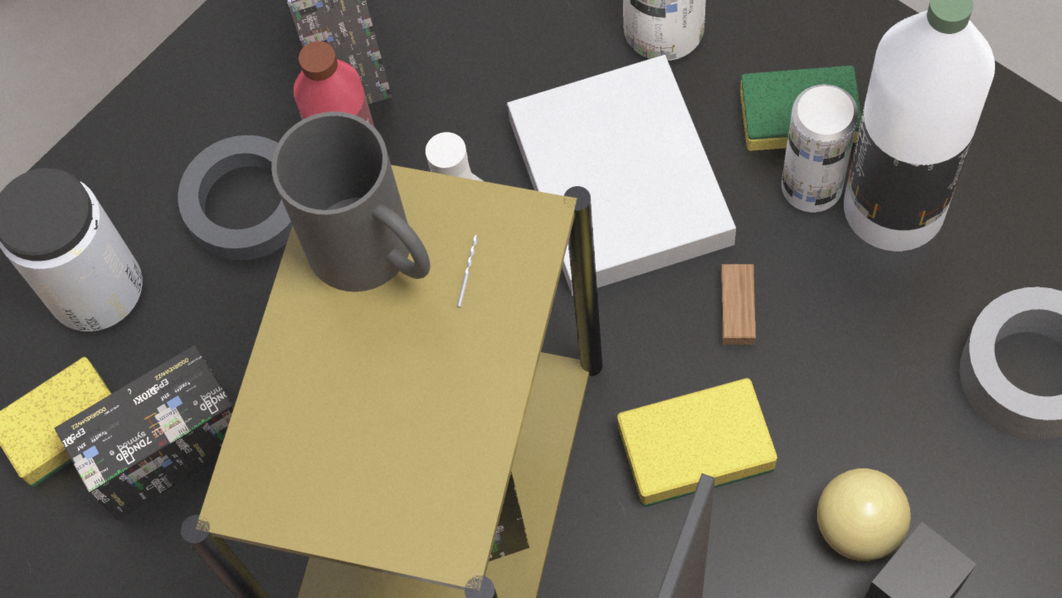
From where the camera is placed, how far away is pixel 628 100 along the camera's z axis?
4.955 feet

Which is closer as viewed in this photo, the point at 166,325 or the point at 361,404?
the point at 361,404

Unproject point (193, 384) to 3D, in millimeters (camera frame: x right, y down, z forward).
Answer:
(-272, 68, 1377)

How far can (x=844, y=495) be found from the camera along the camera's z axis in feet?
4.322

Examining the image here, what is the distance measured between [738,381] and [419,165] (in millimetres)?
356

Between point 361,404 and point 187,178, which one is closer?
point 361,404

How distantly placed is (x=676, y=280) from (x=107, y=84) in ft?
4.394

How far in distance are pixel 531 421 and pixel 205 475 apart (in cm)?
27.6

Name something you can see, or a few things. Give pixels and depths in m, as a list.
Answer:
- bottle (918, 125): 1.280 m
- box (626, 167): 1.483 m

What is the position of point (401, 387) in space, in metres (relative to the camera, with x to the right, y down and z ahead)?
(-0.085, 0.058, 1.119)

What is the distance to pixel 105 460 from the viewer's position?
1.355 meters

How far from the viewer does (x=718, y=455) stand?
4.509 feet

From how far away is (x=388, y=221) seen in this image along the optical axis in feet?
3.472

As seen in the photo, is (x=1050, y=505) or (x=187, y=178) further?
(x=187, y=178)

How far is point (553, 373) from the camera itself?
1.437 meters

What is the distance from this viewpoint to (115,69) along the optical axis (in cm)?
254.9

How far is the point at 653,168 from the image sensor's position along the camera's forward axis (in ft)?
4.860

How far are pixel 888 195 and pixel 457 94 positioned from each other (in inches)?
16.18
